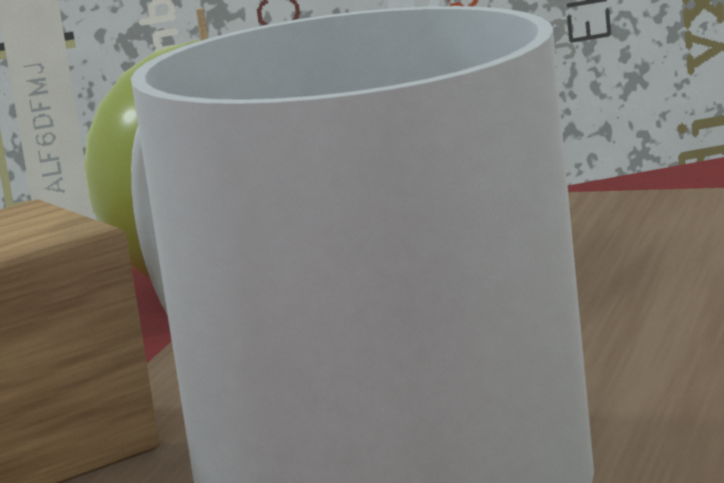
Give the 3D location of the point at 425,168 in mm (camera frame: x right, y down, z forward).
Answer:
(13, -14, 390)

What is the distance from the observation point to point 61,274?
1.541 feet

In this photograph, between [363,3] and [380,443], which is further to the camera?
[363,3]

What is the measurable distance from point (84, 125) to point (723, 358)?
17.86 inches

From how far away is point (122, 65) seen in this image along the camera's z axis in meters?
0.894

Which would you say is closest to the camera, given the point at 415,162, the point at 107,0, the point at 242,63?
the point at 415,162

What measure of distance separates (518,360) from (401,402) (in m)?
0.027

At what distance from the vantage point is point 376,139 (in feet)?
1.266

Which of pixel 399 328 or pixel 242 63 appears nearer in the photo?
pixel 399 328

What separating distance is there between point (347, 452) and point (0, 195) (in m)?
0.521

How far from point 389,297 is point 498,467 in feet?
0.150

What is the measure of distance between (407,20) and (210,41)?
0.154 feet

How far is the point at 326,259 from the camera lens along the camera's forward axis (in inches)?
15.47

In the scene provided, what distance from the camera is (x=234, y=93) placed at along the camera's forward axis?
462mm

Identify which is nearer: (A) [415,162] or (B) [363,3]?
(A) [415,162]

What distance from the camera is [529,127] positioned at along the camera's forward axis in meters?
0.404

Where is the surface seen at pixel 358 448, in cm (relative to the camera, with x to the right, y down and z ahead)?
(-0.1, 4.2, 40.4)

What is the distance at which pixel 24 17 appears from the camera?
2.882 ft

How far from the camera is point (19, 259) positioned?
464 mm

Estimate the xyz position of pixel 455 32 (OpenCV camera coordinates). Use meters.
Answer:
(0.022, -0.048, 0.460)

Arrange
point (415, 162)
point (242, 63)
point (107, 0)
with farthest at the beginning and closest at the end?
point (107, 0)
point (242, 63)
point (415, 162)

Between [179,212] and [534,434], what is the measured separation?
8.8 cm

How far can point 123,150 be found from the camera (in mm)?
573
